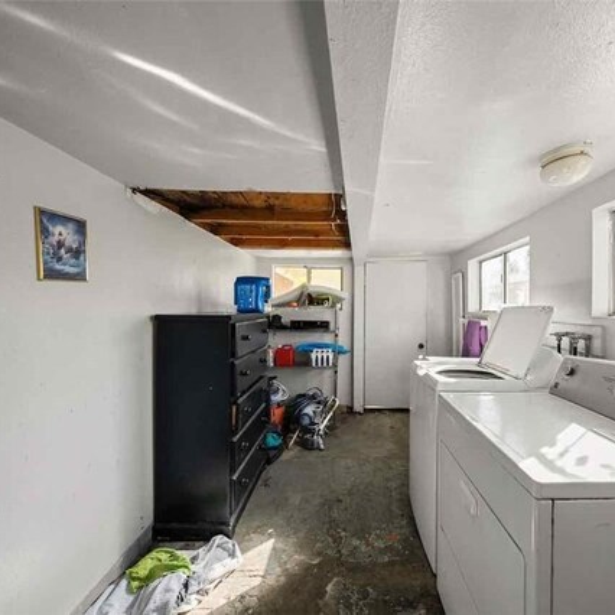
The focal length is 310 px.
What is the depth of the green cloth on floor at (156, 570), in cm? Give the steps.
Edge pixels: (125, 578), (189, 557)
Real span ≈ 34.4 cm
Apparent span = √((189 − 125)² + (578 − 557)²) = 67 px
Distance = focal length × real span ÷ apparent span = 310 × 34.4 ÷ 67 = 159.2 cm
